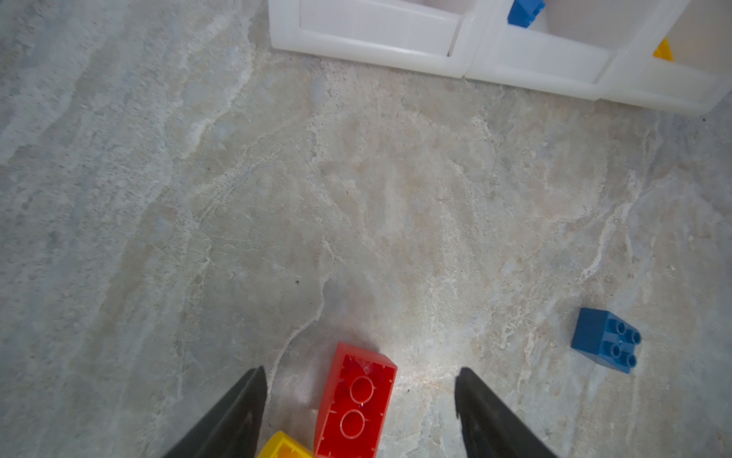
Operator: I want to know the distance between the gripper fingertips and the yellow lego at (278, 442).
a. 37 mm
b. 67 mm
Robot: b
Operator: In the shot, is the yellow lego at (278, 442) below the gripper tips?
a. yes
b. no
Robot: a
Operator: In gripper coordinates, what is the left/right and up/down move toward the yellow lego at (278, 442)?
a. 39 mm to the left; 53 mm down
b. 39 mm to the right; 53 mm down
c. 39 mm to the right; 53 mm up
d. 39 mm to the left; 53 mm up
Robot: a
